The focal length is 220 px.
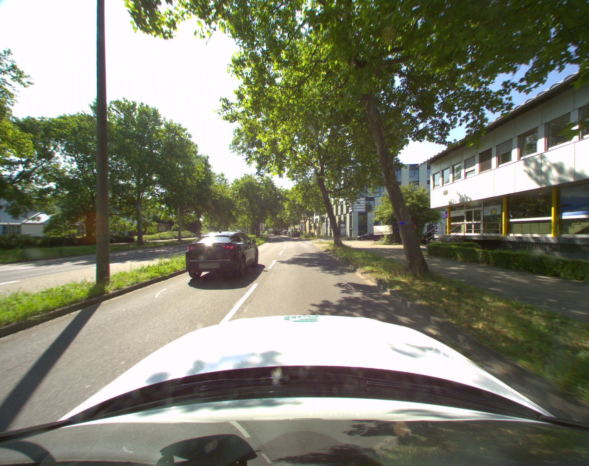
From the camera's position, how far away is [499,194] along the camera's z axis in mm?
14892

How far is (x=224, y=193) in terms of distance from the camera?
50.2 meters

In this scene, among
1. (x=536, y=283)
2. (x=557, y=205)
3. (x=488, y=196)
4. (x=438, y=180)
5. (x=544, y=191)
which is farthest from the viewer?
(x=438, y=180)

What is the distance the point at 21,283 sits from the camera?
7771 millimetres

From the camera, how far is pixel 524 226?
14.1 metres

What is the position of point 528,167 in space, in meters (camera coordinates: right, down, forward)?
(13.38, -3.71, 12.84)

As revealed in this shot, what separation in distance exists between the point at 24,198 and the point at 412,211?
129ft

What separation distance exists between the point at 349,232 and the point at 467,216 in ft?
130

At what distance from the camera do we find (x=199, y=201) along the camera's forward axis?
126ft

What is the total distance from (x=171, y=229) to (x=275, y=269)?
221 ft

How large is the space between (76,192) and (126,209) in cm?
1185

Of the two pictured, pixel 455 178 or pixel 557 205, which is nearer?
pixel 557 205

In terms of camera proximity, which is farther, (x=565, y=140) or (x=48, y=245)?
(x=48, y=245)

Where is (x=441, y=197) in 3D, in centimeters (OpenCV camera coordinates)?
(1373, -327, 2123)

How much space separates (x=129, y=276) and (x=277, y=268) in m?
5.27

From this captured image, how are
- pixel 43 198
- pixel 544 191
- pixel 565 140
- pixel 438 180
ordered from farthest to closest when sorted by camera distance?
1. pixel 43 198
2. pixel 438 180
3. pixel 544 191
4. pixel 565 140

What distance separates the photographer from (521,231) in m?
14.1

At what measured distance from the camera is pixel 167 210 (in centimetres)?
4147

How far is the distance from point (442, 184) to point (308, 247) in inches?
559

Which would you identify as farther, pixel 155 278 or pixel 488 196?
pixel 488 196

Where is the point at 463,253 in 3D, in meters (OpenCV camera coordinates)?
(8.70, 1.13, 11.61)

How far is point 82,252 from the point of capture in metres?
18.6

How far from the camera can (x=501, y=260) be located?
9422 mm
